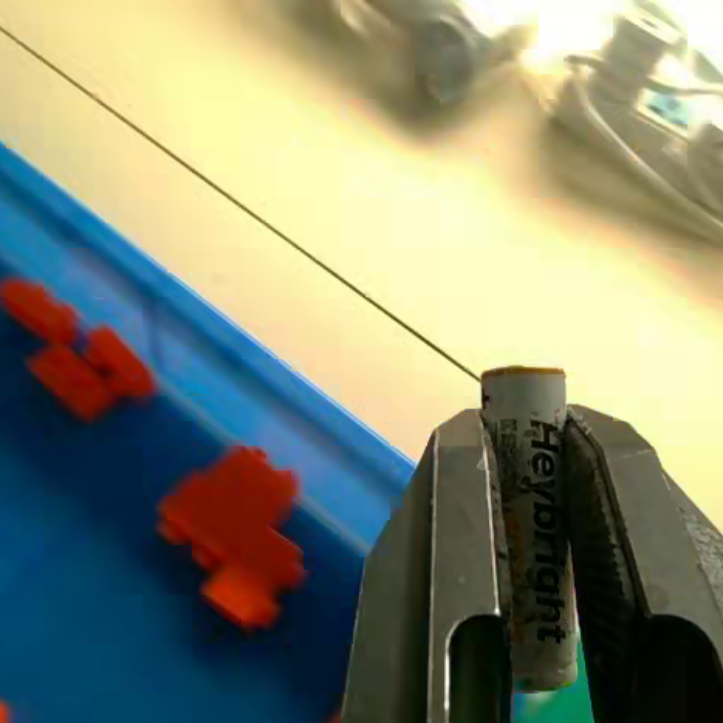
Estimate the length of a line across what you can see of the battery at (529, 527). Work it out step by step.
Physical size ≈ 4.8 cm
Edges: (522, 366), (537, 691)
Apparent size = √((537 - 522)² + (691 - 366)²) = 325 px
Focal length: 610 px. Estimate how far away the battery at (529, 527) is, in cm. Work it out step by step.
Depth = focal length × physical size / apparent size = 610 × 4.8 / 325 = 9.0 cm
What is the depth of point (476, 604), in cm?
5.8
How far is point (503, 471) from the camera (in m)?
0.091
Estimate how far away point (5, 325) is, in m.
0.229
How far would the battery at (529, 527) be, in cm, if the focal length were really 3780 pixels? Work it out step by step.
Depth = focal length × physical size / apparent size = 3780 × 4.8 / 325 = 55.8 cm
